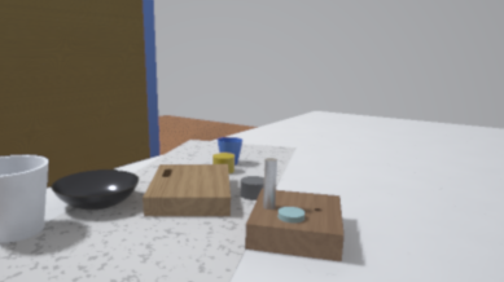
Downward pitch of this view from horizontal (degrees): 13
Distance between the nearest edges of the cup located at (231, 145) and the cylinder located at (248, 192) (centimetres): 12.2
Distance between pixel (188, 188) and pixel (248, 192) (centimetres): 8.4
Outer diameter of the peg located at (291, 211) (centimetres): 2.7
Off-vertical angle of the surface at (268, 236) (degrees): 0
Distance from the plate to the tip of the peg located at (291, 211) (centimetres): 0.6
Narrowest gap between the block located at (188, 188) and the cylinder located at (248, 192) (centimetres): 1.6
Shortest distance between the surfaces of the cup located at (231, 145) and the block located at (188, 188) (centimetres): 6.8
